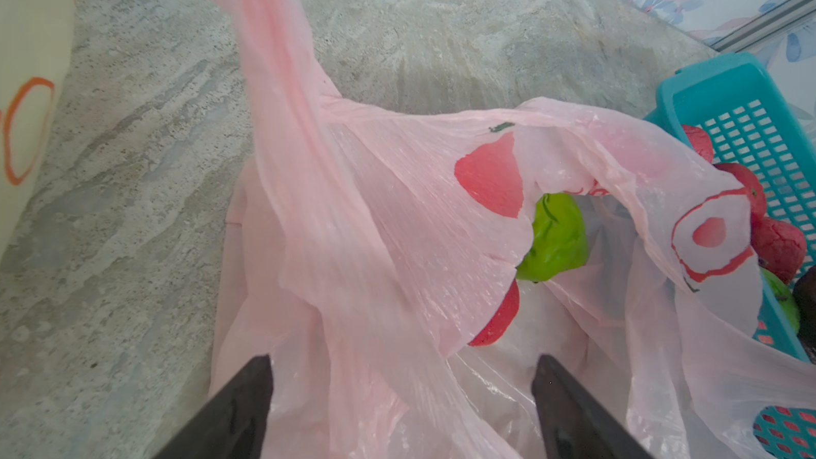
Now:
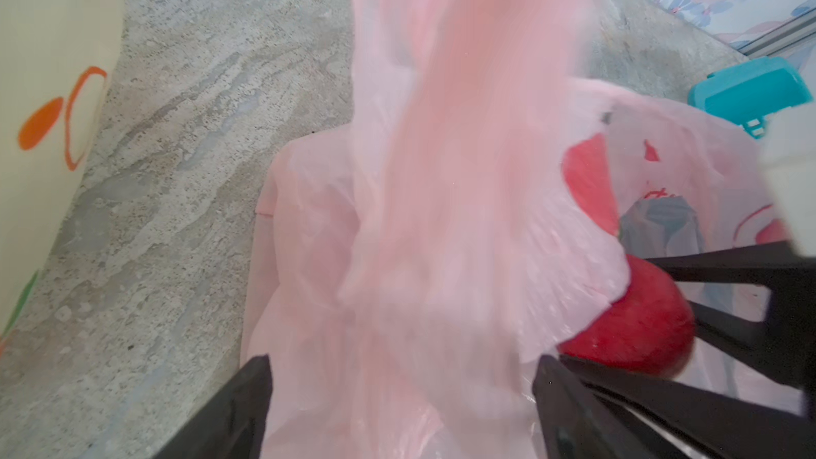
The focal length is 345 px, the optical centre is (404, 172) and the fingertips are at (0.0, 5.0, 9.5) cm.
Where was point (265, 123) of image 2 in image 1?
[235, 131]
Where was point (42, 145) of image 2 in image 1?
out of view
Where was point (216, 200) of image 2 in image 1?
[184, 210]
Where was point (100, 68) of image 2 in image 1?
[46, 79]
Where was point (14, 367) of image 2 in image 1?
out of view
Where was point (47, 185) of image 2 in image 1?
out of view
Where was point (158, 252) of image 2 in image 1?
[123, 265]
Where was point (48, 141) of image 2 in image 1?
out of view
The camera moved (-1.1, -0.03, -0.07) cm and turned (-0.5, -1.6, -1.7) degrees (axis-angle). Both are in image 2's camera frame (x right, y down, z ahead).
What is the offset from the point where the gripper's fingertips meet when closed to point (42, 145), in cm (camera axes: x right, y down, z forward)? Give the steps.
Match in image 1: out of view, so can't triangulate
Depth by eye ≈ 9.6 cm
Right of the camera = (x − centre x) × depth ÷ focal length = (42 − 404) × 9.6 ÷ 345 = -10.1 cm
Down from the camera = (y − centre y) × depth ÷ focal length = (145 − 172) × 9.6 ÷ 345 = -0.8 cm
From the fingertips = (right, down, depth) − fingertips = (-10.1, -0.8, 9.6) − (0.0, 5.0, 9.5) = (-10.1, -5.8, 0.1) cm
Between the fingers? no
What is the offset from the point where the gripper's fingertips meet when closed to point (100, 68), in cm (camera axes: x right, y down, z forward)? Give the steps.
Match in image 1: (46, 79)
Lens distortion: small
With the camera's turn undone = (46, 79) rotated by (0.5, 1.6, 1.7) degrees = (67, 68)
Shift in x = 67 − 100 = -33 px
Pixels from centre = 67 − 404 = -337 px
Depth = (focal length × move right − pixels from centre × move ahead) ÷ shift = (345 × (-1.1) − (-337) × (-0.07)) ÷ (-33) = (-379.5 − 23.59) ÷ (-33) = -403.09 ÷ (-33) = 12.2 cm
Right of the camera ≈ -10.8 cm
Down from the camera ≈ -3.5 cm
From the fingertips = (right, down, depth) − fingertips = (-10.8, -3.5, 12.2) − (0.0, 5.0, 9.5) = (-10.8, -8.5, 2.7) cm
Between the fingers? no
